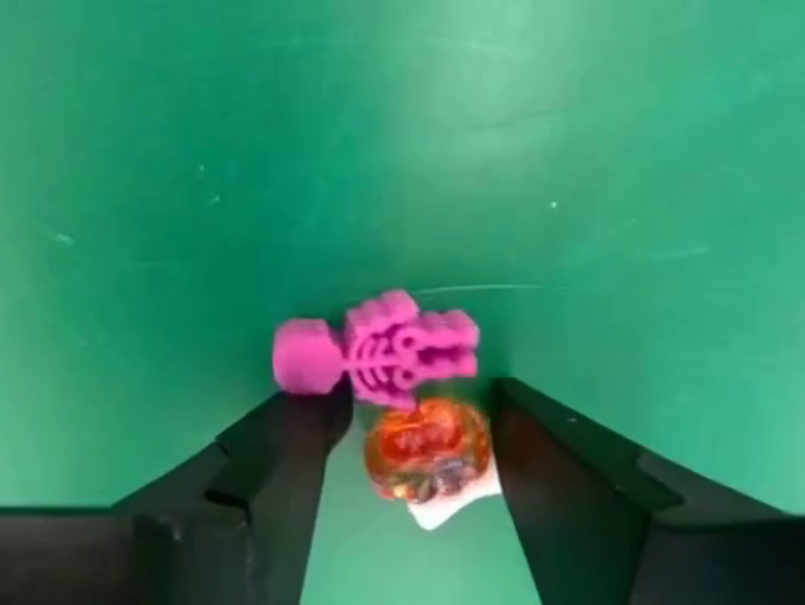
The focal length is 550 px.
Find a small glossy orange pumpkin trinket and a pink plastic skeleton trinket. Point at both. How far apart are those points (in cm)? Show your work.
Small glossy orange pumpkin trinket: pixel (428, 447), depth ≈ 9.3 cm
Pink plastic skeleton trinket: pixel (379, 351), depth ≈ 8.3 cm
Offset across the image ≈ 1.9 cm
Depth offset = 9.3 - 8.3 = 1.0 cm
Straight-line distance = √(offset across the image² + depth offset²) = √(1.9² + 1.0²) = 2.1 cm
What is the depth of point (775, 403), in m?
0.105
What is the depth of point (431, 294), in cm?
8.7
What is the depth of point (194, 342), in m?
0.085
